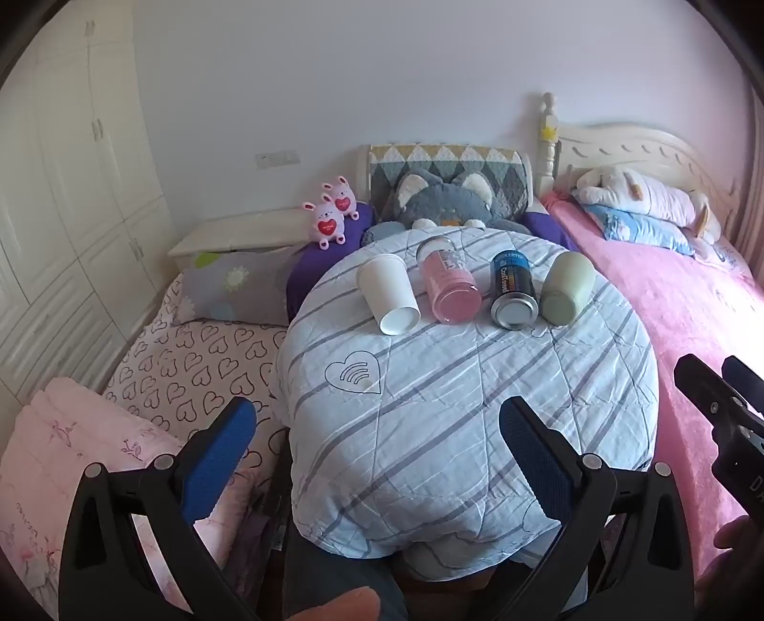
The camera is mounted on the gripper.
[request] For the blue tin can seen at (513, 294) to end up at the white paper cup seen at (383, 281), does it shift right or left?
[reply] left
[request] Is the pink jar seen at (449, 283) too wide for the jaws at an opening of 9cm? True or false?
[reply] false
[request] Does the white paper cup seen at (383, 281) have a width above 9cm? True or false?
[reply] false
